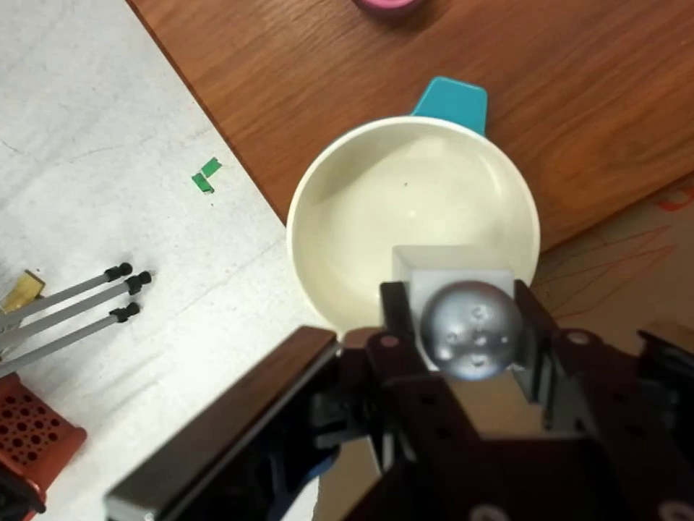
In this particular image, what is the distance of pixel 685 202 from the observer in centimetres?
28.1

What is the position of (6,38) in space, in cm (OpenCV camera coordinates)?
(-63.7, -41.6, 101.9)

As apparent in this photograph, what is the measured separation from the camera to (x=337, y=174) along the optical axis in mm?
285

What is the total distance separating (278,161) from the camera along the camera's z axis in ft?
1.03

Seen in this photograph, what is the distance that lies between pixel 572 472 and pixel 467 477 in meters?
0.02

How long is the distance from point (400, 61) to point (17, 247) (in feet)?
3.70

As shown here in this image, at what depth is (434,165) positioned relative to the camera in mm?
296

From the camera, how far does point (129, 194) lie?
108.5 centimetres

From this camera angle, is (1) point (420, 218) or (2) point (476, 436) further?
(1) point (420, 218)

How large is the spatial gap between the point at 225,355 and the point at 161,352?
0.14 meters

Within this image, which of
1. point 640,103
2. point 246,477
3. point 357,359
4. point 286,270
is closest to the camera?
point 246,477

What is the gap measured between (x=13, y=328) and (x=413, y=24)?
1092 mm

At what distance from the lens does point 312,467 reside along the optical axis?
99 millimetres

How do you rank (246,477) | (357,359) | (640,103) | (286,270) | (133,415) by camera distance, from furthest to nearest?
(133,415) > (286,270) > (640,103) > (357,359) > (246,477)

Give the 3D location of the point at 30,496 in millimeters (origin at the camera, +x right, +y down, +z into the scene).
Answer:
(-622, 465, 1064)

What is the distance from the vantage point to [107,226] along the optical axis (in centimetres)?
111.1

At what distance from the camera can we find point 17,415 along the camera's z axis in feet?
3.80

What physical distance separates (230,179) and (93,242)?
1.084ft

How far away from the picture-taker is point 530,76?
0.28 m

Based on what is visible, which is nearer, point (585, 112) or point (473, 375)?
point (473, 375)

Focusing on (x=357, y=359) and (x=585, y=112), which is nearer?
(x=357, y=359)

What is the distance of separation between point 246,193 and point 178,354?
400mm

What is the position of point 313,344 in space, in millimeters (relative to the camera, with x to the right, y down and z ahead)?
(-8, 19, 122)
